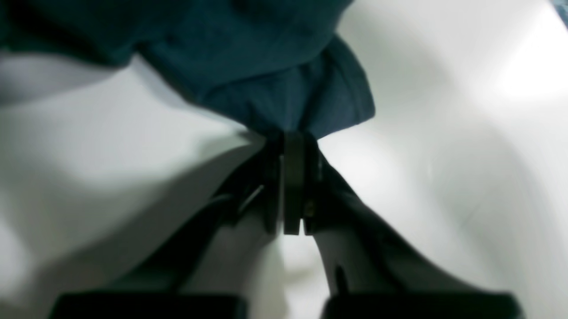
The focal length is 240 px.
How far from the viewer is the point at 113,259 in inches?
3.63

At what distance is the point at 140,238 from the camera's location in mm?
96

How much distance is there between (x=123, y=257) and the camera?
0.306 feet
